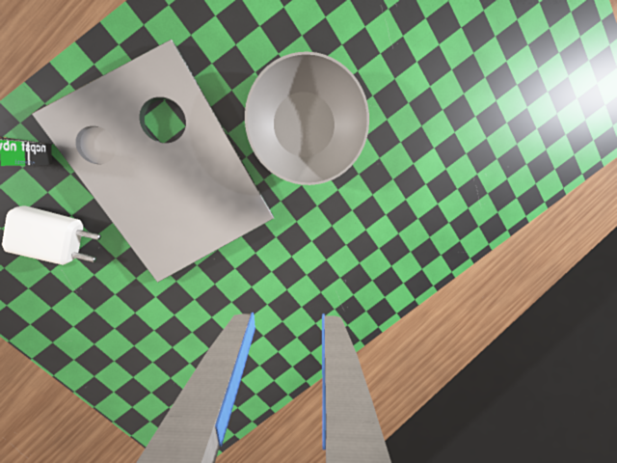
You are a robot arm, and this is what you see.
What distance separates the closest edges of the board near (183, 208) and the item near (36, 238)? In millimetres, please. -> 14 millimeters
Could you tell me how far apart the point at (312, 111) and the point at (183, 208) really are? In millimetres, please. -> 130 millimeters
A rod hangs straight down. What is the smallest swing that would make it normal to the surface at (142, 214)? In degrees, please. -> 0 degrees
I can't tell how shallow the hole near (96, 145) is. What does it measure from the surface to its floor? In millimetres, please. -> 6 millimeters
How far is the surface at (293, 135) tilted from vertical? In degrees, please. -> 90 degrees
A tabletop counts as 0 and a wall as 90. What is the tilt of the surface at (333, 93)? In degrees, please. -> 41 degrees
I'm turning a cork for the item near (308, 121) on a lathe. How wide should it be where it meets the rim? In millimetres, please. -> 89 millimeters
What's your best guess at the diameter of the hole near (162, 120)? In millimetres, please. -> 33 millimeters
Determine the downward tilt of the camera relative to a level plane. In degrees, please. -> 74 degrees
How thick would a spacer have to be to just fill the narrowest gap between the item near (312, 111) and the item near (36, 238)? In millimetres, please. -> 139 millimeters
